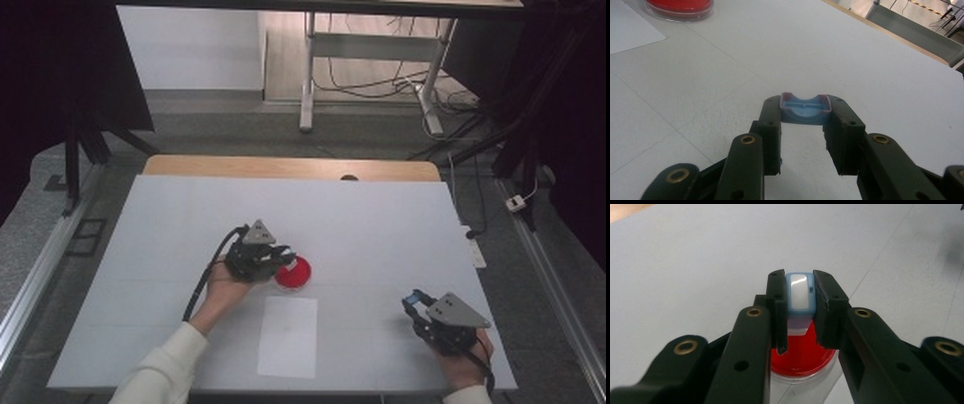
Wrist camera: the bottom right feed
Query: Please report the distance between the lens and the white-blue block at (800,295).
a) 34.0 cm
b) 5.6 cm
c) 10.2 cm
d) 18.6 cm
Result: c) 10.2 cm
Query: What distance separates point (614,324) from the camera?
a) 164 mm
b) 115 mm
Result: a) 164 mm
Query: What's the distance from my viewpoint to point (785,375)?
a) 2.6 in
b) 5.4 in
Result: b) 5.4 in
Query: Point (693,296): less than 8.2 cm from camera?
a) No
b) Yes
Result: a) No
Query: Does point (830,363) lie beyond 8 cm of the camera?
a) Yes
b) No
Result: a) Yes
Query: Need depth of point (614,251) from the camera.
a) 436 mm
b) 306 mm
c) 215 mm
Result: c) 215 mm
